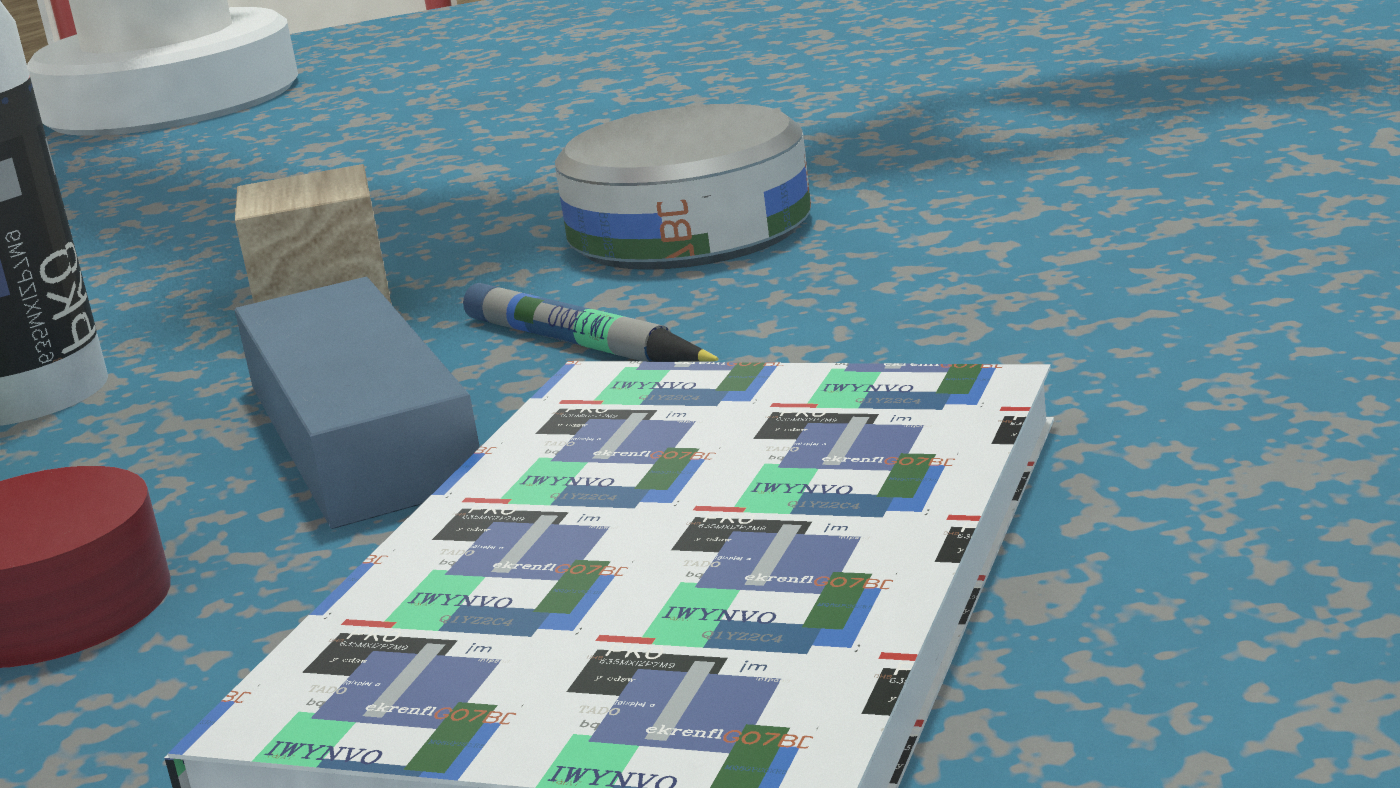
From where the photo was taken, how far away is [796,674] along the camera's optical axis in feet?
1.175

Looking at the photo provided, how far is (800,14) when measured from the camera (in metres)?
0.995

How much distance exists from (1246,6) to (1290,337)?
41.0 centimetres

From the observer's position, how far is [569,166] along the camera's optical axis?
0.645 meters

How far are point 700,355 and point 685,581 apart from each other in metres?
0.152

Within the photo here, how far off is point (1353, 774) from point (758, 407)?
186 mm

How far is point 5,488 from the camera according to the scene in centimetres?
46.9

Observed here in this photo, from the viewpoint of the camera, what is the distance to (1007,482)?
441 millimetres

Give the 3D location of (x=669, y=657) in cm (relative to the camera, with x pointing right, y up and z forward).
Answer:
(-0.6, -5.0, 37.0)

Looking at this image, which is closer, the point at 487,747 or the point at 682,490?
the point at 487,747

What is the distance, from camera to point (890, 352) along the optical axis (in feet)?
1.782

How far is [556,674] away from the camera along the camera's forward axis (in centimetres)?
37.0

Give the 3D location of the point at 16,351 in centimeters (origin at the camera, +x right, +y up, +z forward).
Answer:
(-20.3, 1.3, 57.5)

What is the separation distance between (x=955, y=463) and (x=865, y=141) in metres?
0.338

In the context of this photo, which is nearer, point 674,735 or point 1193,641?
point 674,735

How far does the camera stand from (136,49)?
3.106ft

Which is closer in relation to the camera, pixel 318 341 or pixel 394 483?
pixel 394 483
